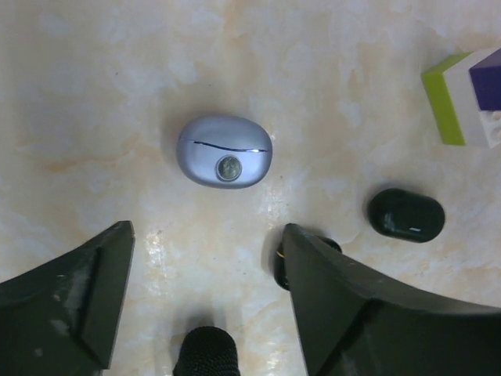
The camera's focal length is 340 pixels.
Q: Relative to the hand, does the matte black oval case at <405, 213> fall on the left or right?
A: right
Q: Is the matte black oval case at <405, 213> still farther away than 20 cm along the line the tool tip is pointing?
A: nope
